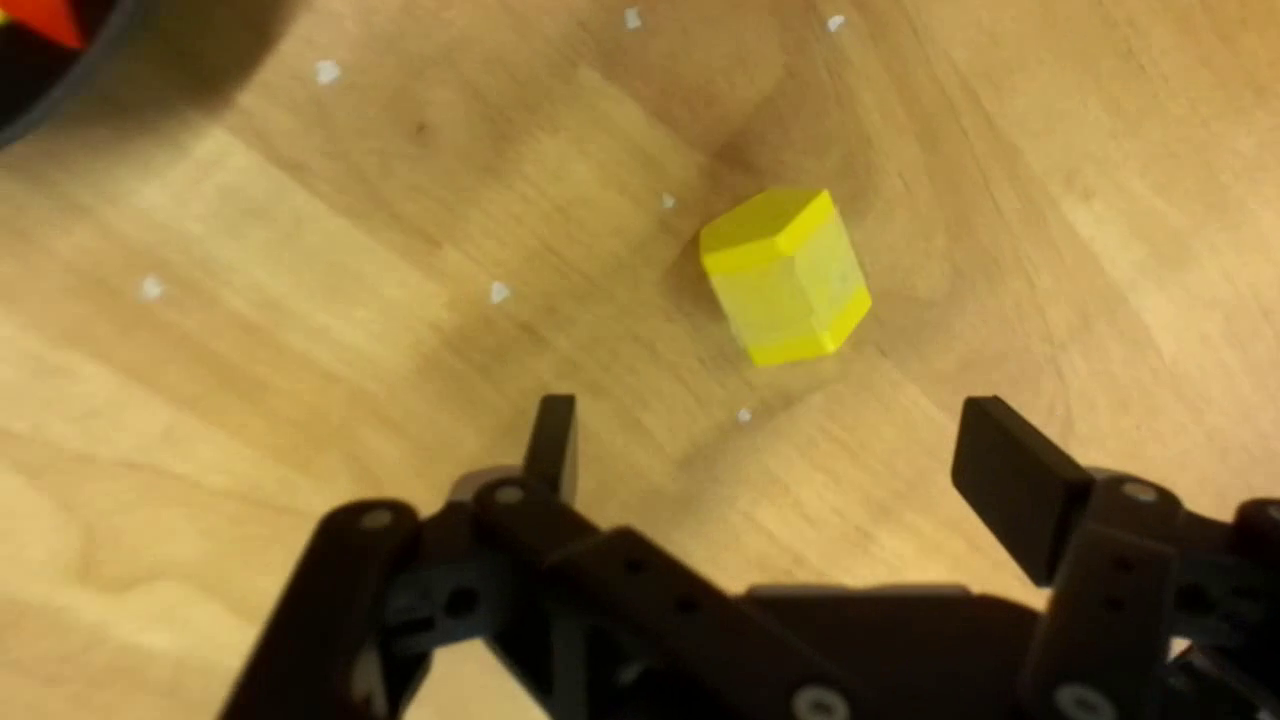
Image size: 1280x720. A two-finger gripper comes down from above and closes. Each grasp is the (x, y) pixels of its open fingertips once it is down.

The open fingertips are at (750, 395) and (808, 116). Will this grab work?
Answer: Yes

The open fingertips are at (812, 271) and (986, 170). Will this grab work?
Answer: No

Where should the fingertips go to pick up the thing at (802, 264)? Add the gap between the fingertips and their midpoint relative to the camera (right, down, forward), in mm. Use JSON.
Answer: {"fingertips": [[680, 316], [857, 217]], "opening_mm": 62, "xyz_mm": [38, -30, 224]}

